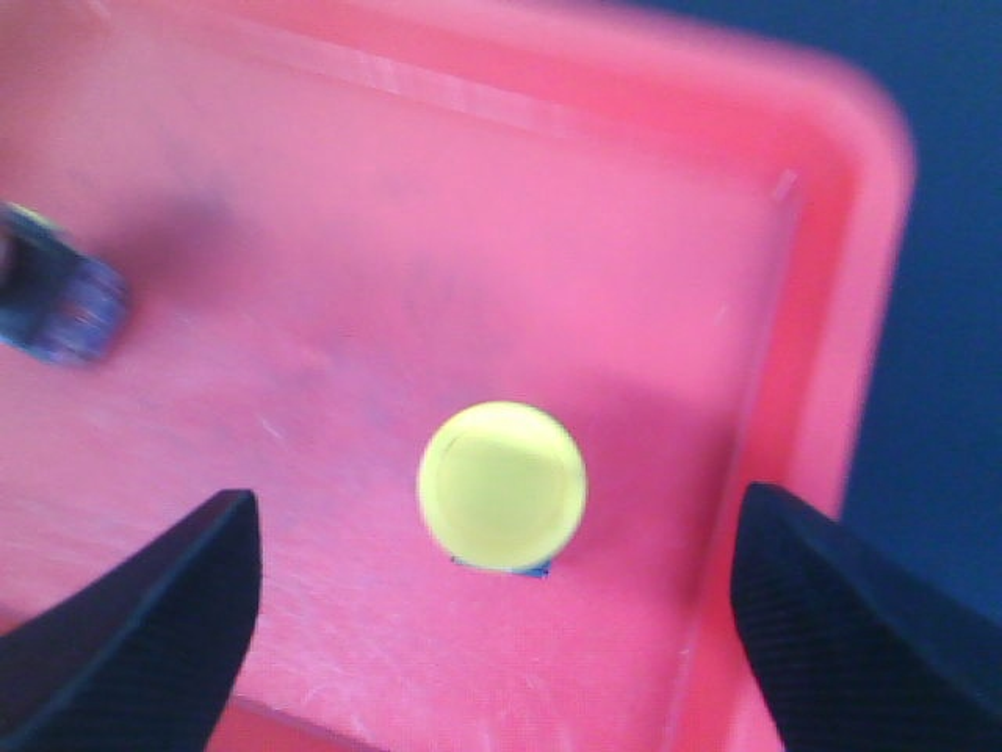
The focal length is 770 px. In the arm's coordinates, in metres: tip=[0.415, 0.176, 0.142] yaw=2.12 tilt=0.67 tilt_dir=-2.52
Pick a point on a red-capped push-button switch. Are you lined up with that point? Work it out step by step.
Red-capped push-button switch: at (54, 296)
Where the gripper would land if it went straight down: (511, 559)
Gap right in the image: about -0.139 m
Gap up in the image: about 0.077 m
Image right, in the arm's axes = (cos(yaw), sin(yaw)) = (cos(2.12), sin(2.12)) = (-0.522, 0.853)
Image up, in the arm's axes = (-sin(yaw), cos(yaw)) = (-0.853, -0.522)
Move = gap right * image right + gap up * image up = -0.139 * (-0.522, 0.853) + 0.077 * (-0.853, -0.522) = (0.007, -0.159) m
Goal = tip + move = (0.415, 0.176) + (0.007, -0.159) = (0.422, 0.017) m
Length of the move = sqrt(0.007^2 + (-0.159)^2) = 0.159 m
Lined up (within 0.02 m)? 0.159 >= 0.02, so no
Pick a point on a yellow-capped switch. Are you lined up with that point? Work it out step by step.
Yellow-capped switch: at (501, 484)
Where the gripper would land if it went straight down: (511, 559)
Gap right in the image: about -0.002 m
Gap up in the image: about 0.018 m
Image right, in the arm's axes = (cos(yaw), sin(yaw)) = (cos(2.12), sin(2.12)) = (-0.522, 0.853)
Image up, in the arm's axes = (-sin(yaw), cos(yaw)) = (-0.853, -0.522)
Move = gap right * image right + gap up * image up = -0.002 * (-0.522, 0.853) + 0.018 * (-0.853, -0.522) = (-0.014, -0.011) m
Goal = tip + move = (0.415, 0.176) + (-0.014, -0.011) = (0.401, 0.165) m
Length of the move = sqrt((-0.014)^2 + (-0.011)^2) = 0.018 m
Lined up (within 0.02 m)? 0.018 < 0.02, so yes
